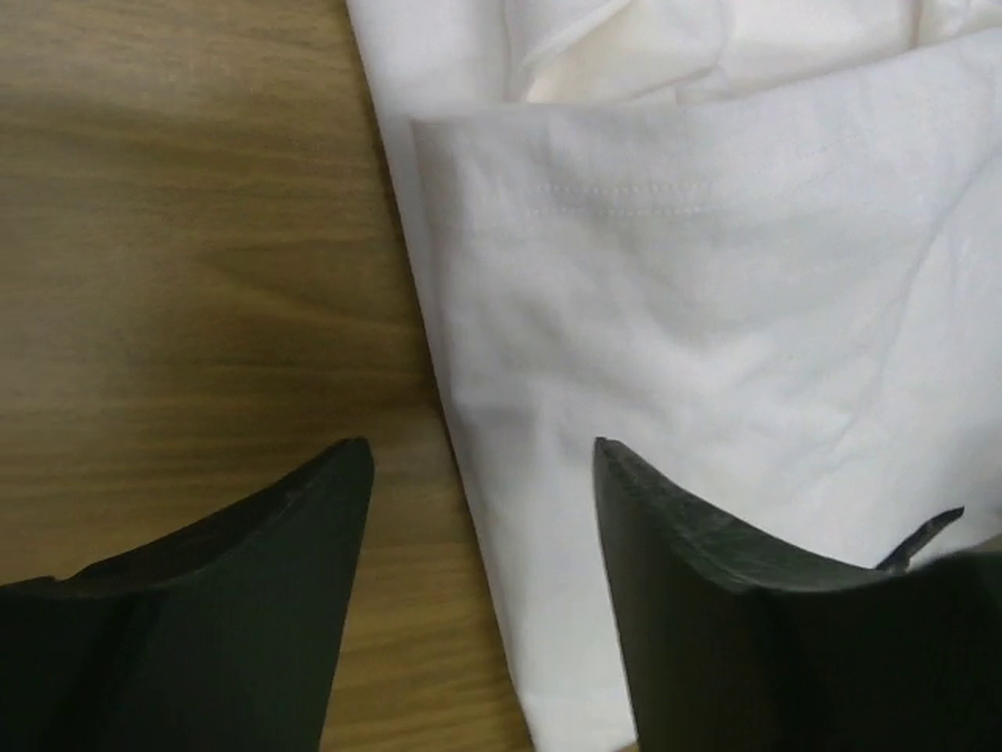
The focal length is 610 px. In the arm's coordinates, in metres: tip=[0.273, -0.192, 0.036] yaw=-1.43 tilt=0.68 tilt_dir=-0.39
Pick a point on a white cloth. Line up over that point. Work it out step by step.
White cloth: at (705, 226)
Spot straight below the gripper: (460, 428)
Error right in the image ≈ 0.048 m
Error up in the image ≈ 0.053 m
Image right, in the arm's axes = (cos(yaw), sin(yaw)) = (cos(-1.43), sin(-1.43)) = (0.140, -0.990)
Image up, in the arm's axes = (-sin(yaw), cos(yaw)) = (0.990, 0.140)
Move = error right * image right + error up * image up = 0.048 * (0.140, -0.990) + 0.053 * (0.990, 0.140) = (0.059, -0.040) m
Goal = tip + move = (0.273, -0.192) + (0.059, -0.040) = (0.332, -0.232) m
Length of the move = sqrt(0.059^2 + (-0.040)^2) = 0.071 m
Lined up to begin with (within 0.02 m)? 0.071 >= 0.02, so no
